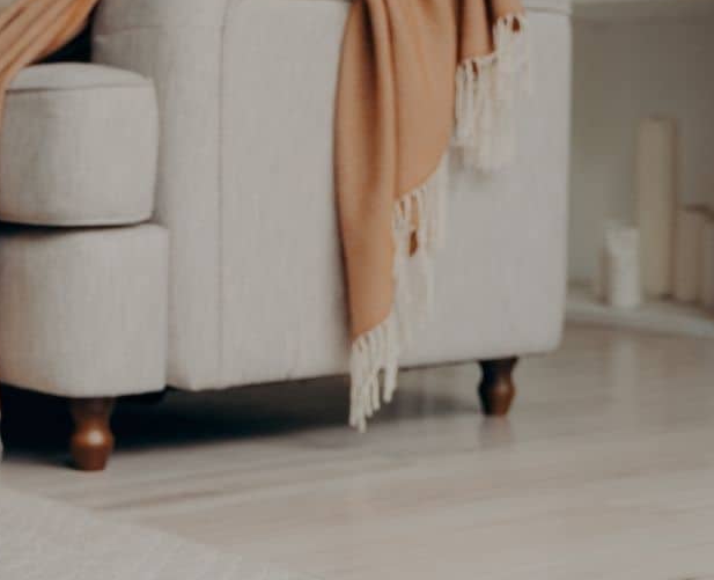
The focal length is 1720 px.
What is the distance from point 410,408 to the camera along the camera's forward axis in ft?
8.26

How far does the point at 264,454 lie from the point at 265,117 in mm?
412

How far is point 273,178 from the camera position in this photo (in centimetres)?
210

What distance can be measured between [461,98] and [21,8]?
565mm

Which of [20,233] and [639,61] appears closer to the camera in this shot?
[20,233]

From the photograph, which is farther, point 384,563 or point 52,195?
point 52,195

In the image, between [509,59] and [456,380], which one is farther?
[456,380]

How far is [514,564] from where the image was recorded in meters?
1.55

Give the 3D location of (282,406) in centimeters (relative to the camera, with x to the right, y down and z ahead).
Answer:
(-11, 17, 249)

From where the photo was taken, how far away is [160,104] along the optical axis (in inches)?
79.1

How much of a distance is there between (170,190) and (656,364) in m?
1.26

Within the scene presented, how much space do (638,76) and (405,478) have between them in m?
2.15

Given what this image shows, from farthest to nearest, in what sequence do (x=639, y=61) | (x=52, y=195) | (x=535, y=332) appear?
1. (x=639, y=61)
2. (x=535, y=332)
3. (x=52, y=195)

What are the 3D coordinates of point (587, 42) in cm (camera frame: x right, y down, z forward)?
(52, -57, 398)

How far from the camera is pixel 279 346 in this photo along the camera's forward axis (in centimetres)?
211

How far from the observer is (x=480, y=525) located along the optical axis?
1.71m

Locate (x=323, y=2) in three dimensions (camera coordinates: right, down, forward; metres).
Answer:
(-0.04, -0.36, 2.14)

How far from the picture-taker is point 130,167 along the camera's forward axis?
195 cm

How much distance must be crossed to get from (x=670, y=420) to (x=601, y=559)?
841 millimetres

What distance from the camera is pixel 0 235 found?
2.01 metres

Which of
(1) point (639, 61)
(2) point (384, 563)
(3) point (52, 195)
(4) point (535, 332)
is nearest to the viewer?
(2) point (384, 563)

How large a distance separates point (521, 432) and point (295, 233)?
0.43 m

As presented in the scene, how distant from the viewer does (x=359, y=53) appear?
2145mm
